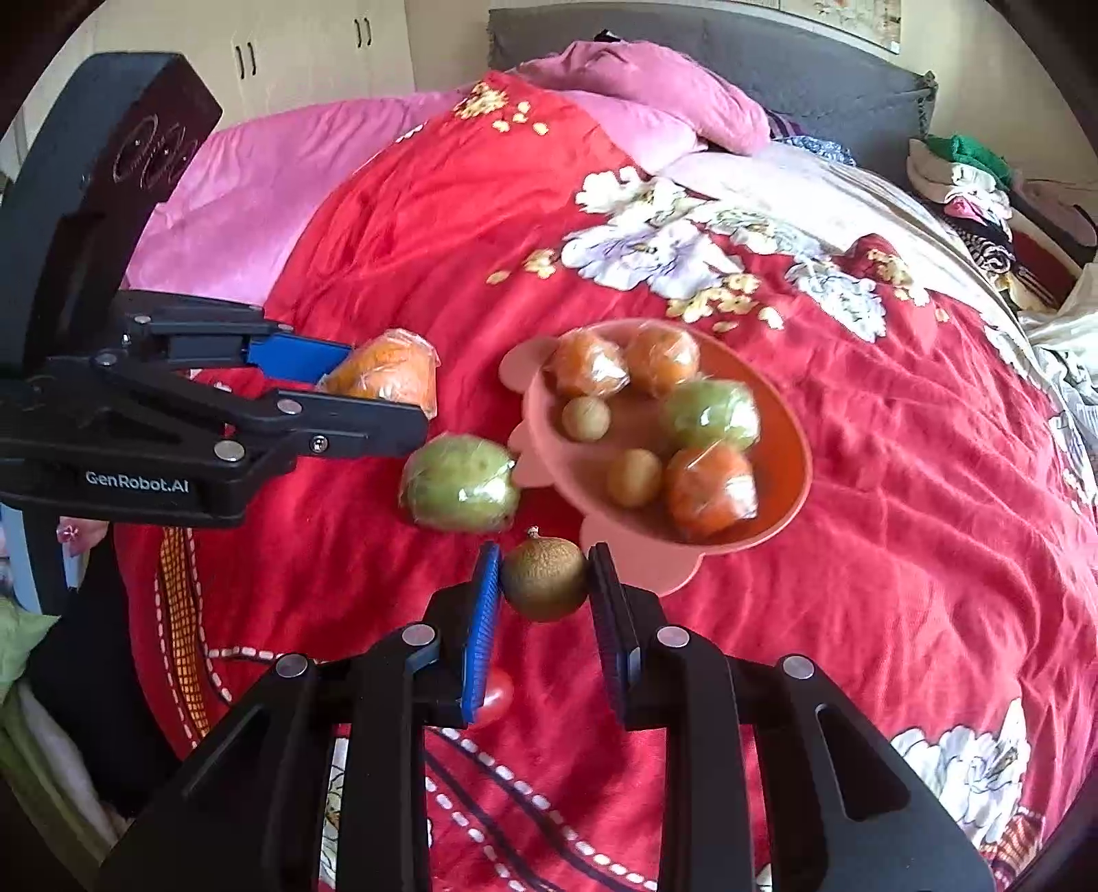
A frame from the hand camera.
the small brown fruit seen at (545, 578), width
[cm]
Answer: About 2.5 centimeters across.
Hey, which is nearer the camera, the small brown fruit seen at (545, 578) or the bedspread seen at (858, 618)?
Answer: Going with the small brown fruit.
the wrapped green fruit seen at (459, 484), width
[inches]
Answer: It measures about 2.0 inches.
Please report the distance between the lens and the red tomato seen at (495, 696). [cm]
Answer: 12.9 centimeters or so.
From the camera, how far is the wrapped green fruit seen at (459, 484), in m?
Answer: Maybe 0.172 meters.
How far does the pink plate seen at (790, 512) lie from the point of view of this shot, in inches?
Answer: I'd say 6.1 inches.
